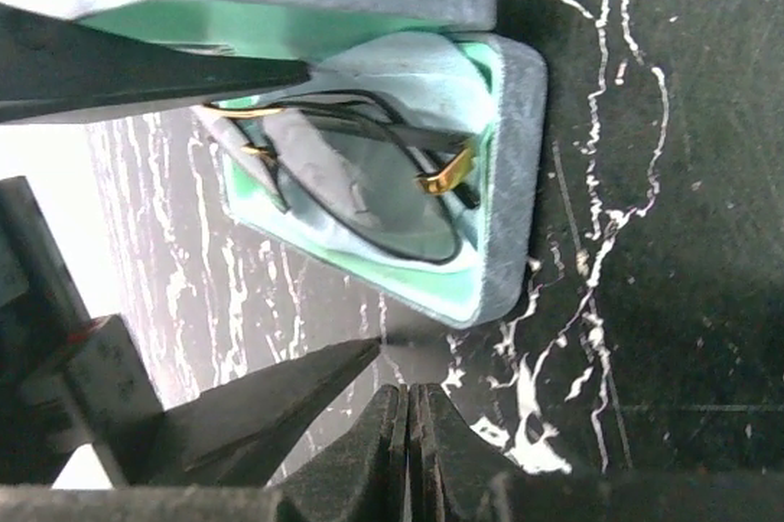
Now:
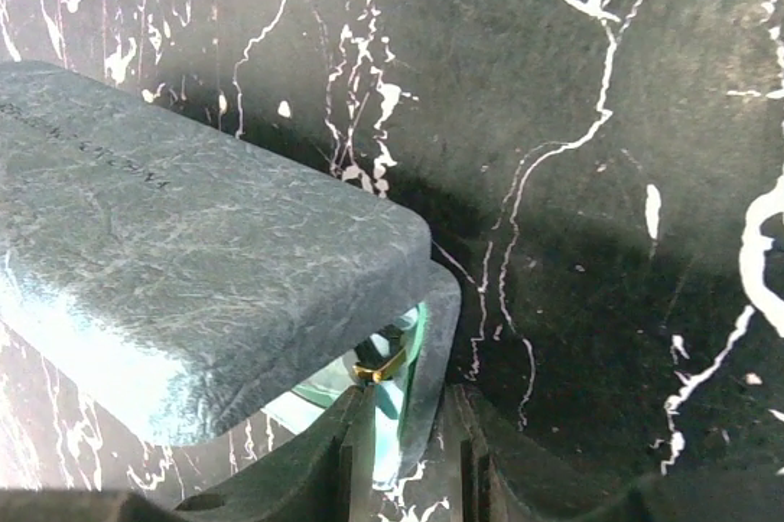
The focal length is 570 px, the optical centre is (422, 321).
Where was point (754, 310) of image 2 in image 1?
out of view
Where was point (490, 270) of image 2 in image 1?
out of view
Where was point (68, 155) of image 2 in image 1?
out of view
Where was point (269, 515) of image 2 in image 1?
on the gripper
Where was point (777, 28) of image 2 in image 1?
out of view
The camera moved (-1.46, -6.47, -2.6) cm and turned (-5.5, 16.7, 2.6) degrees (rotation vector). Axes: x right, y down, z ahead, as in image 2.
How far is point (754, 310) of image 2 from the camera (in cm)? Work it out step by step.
Match in image 1: out of view, so can't triangulate
Depth by eye ≈ 10.6 cm
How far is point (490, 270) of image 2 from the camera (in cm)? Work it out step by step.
Match in image 1: out of view, so can't triangulate
Depth by eye ≈ 13.6 cm
